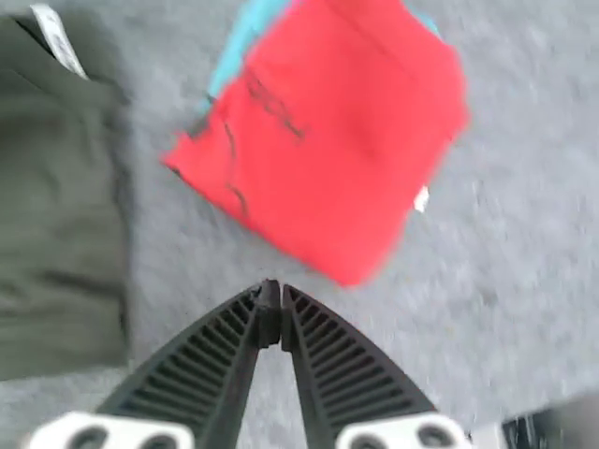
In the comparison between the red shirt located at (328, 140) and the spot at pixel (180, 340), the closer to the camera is the spot at pixel (180, 340).
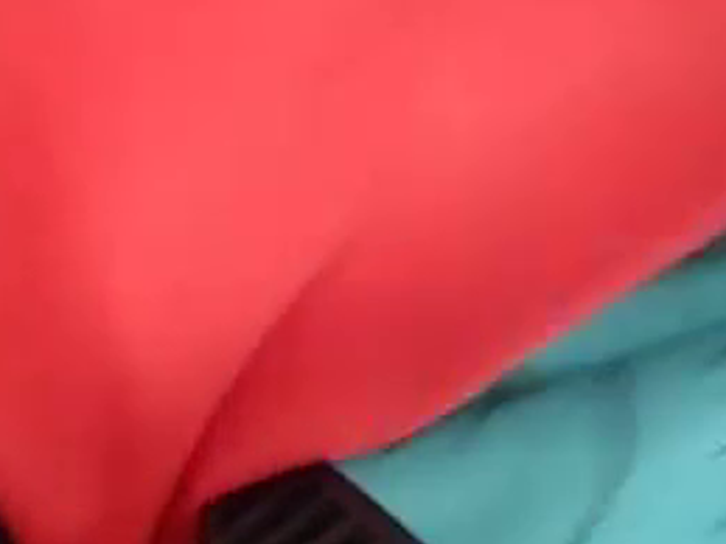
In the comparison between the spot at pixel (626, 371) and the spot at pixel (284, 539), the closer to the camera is the spot at pixel (284, 539).
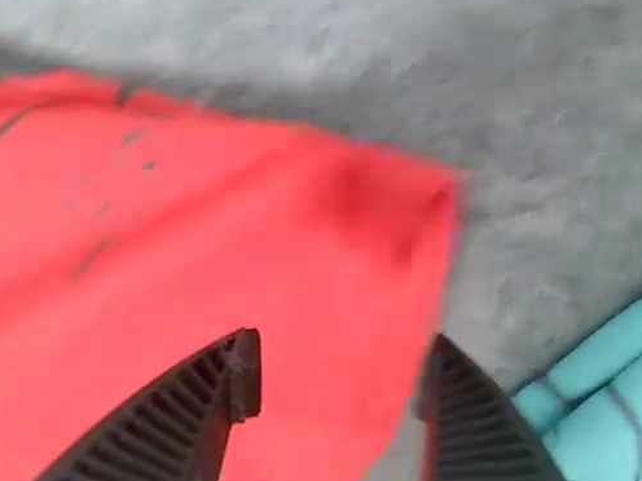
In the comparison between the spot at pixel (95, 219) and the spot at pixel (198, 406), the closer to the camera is the spot at pixel (198, 406).
